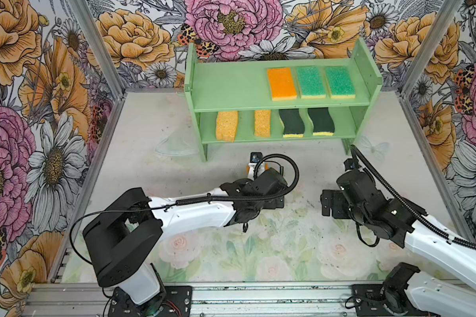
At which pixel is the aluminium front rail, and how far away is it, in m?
(232, 301), 0.765 m
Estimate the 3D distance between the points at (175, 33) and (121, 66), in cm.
28.6
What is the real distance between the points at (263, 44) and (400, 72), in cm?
58.9
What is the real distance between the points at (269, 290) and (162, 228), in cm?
46.3
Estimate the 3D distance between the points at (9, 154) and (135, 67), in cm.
58.9
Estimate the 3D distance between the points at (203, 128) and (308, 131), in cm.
33.1
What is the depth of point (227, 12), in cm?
102.8
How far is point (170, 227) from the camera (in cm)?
48.6
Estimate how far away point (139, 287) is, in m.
0.589
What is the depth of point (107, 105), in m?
1.211
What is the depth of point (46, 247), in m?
0.831
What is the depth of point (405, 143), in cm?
109.3
